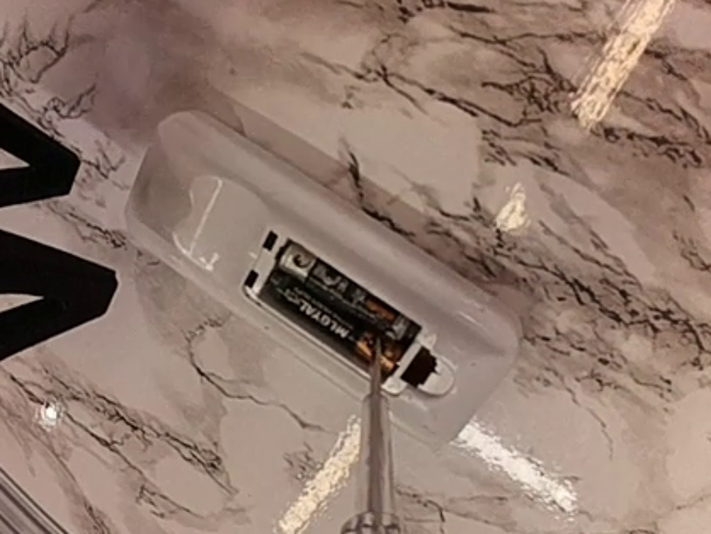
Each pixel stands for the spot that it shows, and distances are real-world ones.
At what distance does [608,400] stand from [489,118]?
3.64 inches

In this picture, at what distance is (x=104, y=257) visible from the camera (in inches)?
8.51

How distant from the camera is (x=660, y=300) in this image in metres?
0.155

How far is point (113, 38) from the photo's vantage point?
0.195 m

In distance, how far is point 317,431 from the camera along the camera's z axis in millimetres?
201

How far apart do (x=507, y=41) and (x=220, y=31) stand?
0.093 m

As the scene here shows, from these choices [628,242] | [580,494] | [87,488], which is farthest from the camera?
[87,488]

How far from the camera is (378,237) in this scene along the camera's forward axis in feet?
0.535

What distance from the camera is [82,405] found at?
0.240m

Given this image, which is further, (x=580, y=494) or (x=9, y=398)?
(x=9, y=398)

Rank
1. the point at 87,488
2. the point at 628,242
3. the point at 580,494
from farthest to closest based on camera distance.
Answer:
1. the point at 87,488
2. the point at 580,494
3. the point at 628,242

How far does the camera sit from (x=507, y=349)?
156 millimetres

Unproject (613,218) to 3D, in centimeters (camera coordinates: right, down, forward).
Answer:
(7.3, -1.4, 15.5)

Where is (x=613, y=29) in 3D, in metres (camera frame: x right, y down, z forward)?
(0.071, -0.067, 0.144)

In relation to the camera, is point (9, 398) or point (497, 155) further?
point (9, 398)

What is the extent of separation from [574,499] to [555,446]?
0.022m

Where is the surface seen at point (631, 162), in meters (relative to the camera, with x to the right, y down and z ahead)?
(0.077, -0.030, 0.150)

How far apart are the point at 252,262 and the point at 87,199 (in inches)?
3.55

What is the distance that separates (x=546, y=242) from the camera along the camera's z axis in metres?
0.163

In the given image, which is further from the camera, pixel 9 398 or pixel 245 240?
pixel 9 398

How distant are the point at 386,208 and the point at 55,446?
20.6 cm

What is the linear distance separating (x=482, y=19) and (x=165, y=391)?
17.6 cm

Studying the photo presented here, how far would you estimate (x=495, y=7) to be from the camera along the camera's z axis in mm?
153
